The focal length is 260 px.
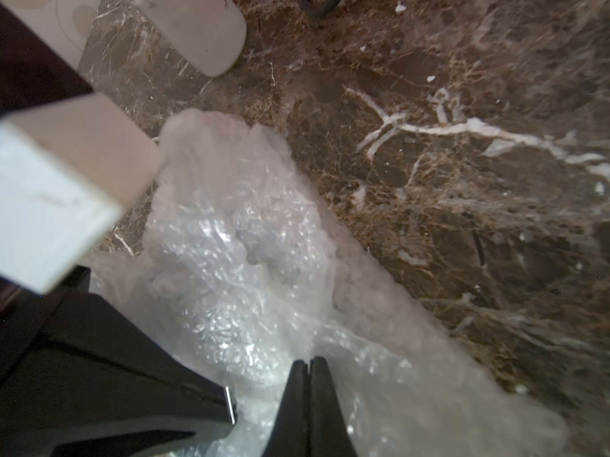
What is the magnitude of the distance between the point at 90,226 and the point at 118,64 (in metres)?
0.455

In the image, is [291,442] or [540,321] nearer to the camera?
[291,442]

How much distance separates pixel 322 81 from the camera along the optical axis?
189 mm

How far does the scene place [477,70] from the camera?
13.9 cm

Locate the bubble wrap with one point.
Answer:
(241, 245)

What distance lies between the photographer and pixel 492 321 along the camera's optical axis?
119mm

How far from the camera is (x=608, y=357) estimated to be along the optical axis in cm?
10.0

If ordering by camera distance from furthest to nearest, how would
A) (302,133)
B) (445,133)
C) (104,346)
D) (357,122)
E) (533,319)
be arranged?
(302,133), (357,122), (445,133), (533,319), (104,346)

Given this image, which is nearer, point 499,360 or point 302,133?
point 499,360

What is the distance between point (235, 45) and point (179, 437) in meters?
0.267

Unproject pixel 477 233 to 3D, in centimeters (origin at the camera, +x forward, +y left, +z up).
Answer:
(12.7, -8.7, -0.2)

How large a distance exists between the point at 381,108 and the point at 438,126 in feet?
0.121

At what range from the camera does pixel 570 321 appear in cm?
10.6

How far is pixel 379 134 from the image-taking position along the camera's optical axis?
16.1 cm

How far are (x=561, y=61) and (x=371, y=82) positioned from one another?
3.72 inches

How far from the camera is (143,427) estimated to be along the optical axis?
3.57 inches

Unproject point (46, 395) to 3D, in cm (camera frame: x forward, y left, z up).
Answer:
(7.5, 7.5, -4.5)

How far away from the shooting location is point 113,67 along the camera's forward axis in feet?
1.246
